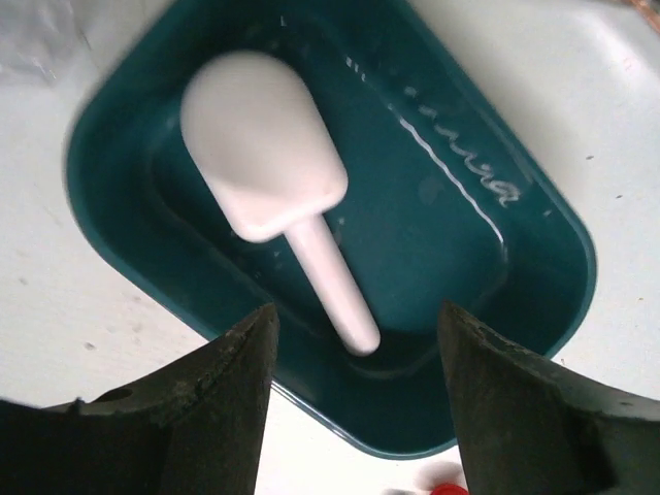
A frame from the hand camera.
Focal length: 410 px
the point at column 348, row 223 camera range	24.2cm.
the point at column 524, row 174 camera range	19.0cm.
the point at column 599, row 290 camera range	28.7cm.
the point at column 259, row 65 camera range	17.7cm.
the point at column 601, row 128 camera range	25.6cm.
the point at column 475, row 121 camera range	18.3cm.
